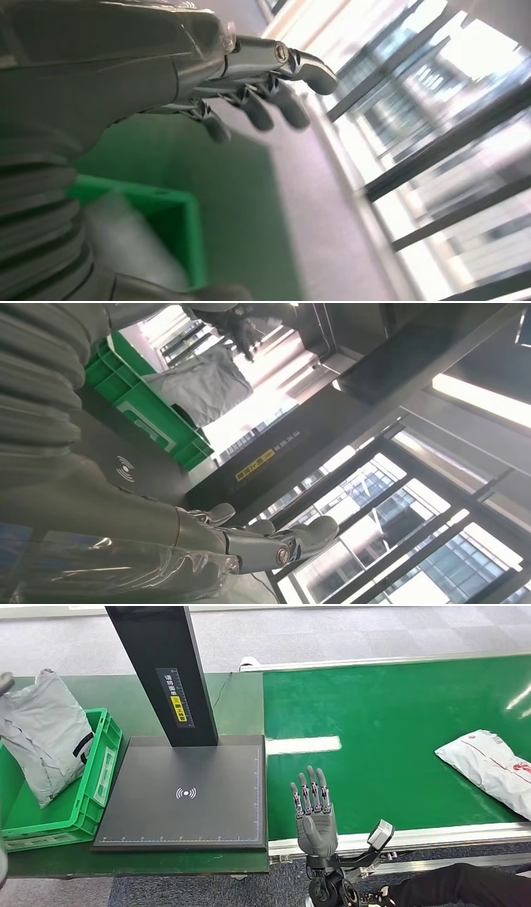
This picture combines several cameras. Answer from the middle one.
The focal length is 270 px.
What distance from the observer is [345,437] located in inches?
19.40

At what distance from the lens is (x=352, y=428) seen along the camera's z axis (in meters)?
0.488

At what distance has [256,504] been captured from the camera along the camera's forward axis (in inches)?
19.72

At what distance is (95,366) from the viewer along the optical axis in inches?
22.17
